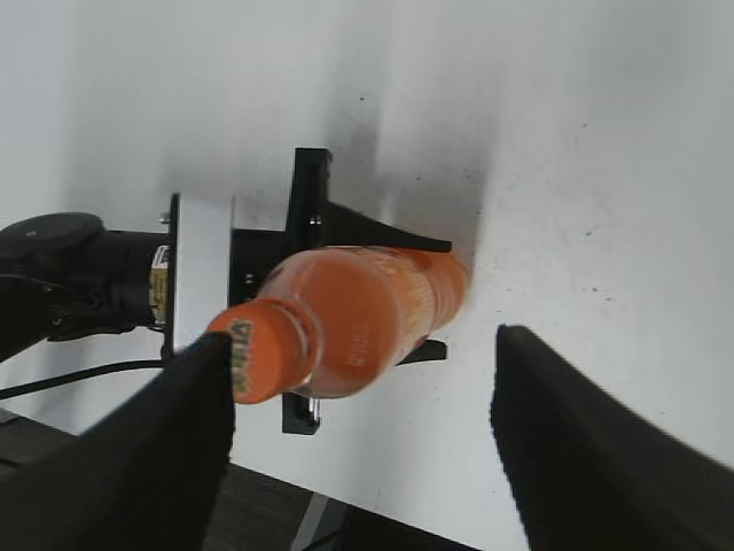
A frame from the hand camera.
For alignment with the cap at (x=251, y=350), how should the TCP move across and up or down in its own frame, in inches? Left by 1.3 in, then down by 0.8 in
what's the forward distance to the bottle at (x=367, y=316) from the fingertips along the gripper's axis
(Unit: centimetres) Approximately 7.8 cm
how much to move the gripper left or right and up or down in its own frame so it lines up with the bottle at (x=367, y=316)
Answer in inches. Right by 0.1 in, then down by 1.3 in
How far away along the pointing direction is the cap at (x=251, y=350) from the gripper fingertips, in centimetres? Approximately 4.0 cm
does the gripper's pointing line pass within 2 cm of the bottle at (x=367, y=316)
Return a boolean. False
